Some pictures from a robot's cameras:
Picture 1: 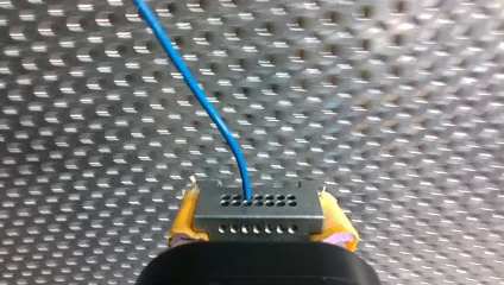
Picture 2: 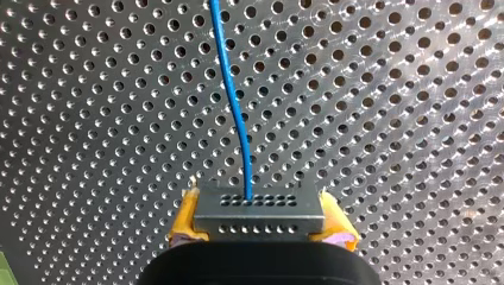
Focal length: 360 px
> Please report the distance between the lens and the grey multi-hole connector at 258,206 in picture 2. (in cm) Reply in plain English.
The grey multi-hole connector at 258,206 in picture 2 sits about 12.1 cm away.
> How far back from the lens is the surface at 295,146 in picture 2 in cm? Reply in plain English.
I'd say 30.5 cm.
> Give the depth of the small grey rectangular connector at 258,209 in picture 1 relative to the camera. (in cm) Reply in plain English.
Maybe 12.3 cm.
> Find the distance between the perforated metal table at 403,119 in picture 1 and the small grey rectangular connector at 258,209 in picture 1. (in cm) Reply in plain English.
They're about 17.1 cm apart.
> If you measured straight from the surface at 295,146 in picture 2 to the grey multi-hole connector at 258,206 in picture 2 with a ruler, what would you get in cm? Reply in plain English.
Straight line: 18.8 cm.
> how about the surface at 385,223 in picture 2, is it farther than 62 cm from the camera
no
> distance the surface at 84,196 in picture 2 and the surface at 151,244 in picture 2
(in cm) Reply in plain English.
Estimated: 8.3 cm.
